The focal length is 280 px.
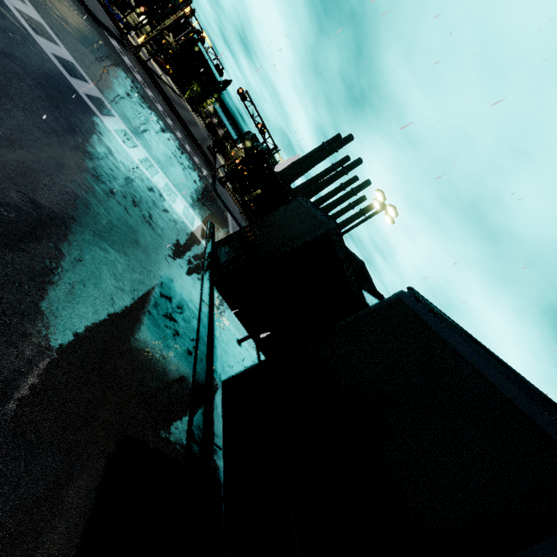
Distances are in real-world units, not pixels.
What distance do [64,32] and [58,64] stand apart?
16.8 feet

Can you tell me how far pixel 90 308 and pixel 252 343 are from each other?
6964 mm

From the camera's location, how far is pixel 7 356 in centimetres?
334

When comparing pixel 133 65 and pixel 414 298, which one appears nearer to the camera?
pixel 414 298

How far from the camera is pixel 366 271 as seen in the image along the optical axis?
211 ft

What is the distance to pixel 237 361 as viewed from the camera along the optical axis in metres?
8.73

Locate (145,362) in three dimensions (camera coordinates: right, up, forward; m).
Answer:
(-2.59, -1.64, 5.43)

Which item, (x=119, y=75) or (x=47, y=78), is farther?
(x=119, y=75)

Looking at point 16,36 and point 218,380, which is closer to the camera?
point 218,380

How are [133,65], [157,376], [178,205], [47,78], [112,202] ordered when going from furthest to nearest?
[133,65]
[178,205]
[47,78]
[112,202]
[157,376]

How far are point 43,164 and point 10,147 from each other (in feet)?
2.08

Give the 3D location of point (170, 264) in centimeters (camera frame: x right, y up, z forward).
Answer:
(-350, 46, 900)

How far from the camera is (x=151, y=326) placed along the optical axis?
625 centimetres

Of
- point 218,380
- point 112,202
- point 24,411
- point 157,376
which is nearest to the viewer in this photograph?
point 24,411

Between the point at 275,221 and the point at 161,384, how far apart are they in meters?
4.53

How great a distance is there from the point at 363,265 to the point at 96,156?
60.0m

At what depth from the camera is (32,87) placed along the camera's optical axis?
294 inches

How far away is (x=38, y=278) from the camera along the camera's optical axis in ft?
14.2

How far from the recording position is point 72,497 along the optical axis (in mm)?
3139

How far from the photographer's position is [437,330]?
3023mm

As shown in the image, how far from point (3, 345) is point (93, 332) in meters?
1.35

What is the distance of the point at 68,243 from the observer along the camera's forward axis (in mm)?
5355

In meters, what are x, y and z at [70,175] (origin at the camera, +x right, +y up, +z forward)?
(-5.03, 2.50, 6.75)
